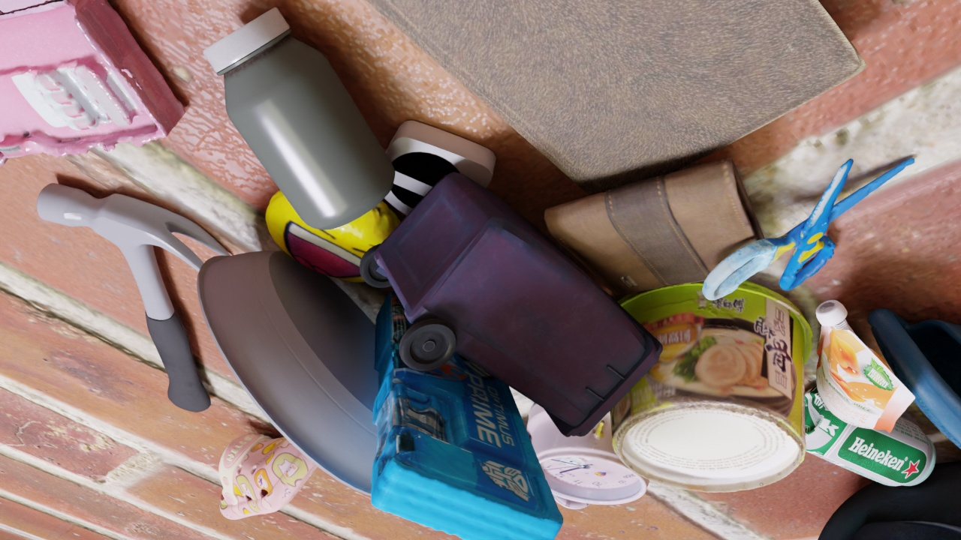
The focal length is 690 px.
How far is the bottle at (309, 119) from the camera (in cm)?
36.6
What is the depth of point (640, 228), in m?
0.378
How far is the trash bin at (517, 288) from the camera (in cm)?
41.0
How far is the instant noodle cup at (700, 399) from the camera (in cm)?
46.9
